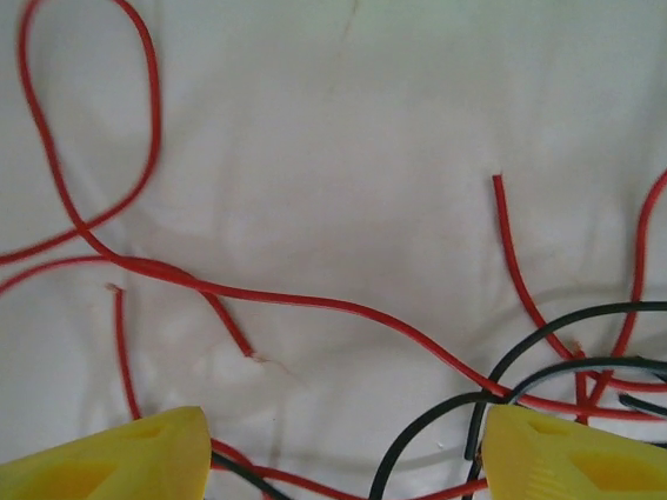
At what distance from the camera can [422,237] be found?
15.9cm

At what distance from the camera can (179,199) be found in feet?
0.54

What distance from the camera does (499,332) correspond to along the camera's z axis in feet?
0.52

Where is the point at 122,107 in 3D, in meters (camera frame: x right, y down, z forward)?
(-0.076, -0.051, 0.167)

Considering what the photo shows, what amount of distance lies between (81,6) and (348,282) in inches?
5.48

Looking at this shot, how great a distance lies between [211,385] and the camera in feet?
0.54

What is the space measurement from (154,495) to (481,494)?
0.13 meters

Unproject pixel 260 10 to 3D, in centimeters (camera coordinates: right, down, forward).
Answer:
(-2.6, -8.4, 16.4)

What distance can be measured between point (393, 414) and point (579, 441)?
9.3 centimetres

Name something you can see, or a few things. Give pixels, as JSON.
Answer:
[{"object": "cables", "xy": [313, 301]}]

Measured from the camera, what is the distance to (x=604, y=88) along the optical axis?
6.09 inches

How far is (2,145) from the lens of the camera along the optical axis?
17.1 cm

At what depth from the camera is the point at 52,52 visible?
16.9 centimetres

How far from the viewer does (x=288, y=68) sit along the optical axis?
0.534ft

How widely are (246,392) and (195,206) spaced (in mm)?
68
